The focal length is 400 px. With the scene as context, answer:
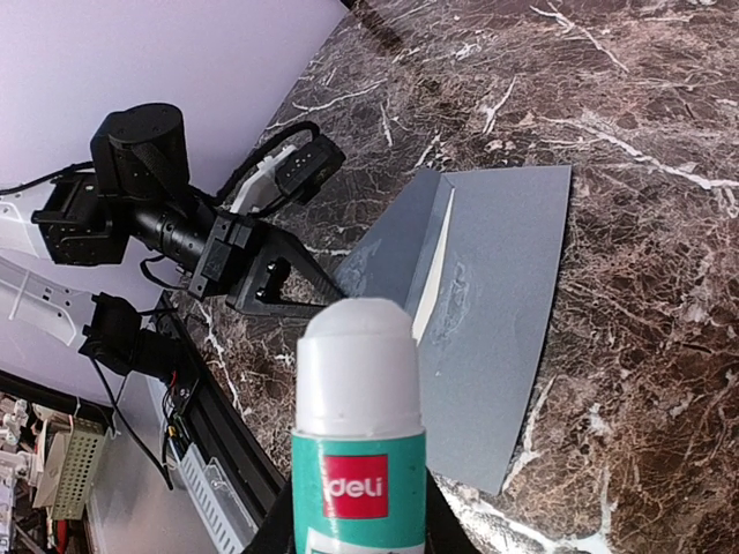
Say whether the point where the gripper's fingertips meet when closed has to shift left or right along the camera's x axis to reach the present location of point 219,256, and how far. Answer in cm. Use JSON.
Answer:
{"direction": "left", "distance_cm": 9.3}

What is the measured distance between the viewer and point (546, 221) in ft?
0.796

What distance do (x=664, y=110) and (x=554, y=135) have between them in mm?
89

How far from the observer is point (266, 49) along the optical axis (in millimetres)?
663

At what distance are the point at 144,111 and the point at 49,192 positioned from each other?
0.122 m

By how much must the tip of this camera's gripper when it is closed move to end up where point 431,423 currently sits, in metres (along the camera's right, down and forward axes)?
(0.047, 0.042, 0.148)

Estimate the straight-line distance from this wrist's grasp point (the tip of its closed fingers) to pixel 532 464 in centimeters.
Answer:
14.5

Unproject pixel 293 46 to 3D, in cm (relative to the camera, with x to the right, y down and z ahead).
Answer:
(-13.0, -46.3, 69.6)

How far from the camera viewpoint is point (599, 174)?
0.742ft

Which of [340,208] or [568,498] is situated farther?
[340,208]

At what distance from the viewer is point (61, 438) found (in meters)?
0.577

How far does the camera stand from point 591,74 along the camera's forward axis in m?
0.255

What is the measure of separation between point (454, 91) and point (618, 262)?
0.246m

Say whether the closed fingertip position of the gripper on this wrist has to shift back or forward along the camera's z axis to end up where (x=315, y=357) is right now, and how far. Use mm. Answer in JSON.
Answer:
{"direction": "back", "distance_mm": 34}

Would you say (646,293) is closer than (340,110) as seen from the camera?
Yes

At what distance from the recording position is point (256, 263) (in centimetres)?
27.0

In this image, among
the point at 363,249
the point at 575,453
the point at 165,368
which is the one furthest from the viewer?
the point at 165,368

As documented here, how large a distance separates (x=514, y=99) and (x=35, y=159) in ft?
2.258

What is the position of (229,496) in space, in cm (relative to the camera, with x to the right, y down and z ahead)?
(-12.8, 21.7, 33.7)

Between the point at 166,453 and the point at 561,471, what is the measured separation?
477 mm

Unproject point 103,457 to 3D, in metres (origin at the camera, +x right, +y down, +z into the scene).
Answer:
(-0.519, 0.366, 0.633)

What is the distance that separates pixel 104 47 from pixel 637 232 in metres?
0.754

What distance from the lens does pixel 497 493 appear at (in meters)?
0.194

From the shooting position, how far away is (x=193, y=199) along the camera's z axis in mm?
294

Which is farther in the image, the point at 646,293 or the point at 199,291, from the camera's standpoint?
the point at 199,291

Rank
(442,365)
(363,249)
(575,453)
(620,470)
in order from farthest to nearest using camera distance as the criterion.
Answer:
(363,249) > (442,365) > (575,453) > (620,470)

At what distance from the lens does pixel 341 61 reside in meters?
0.578
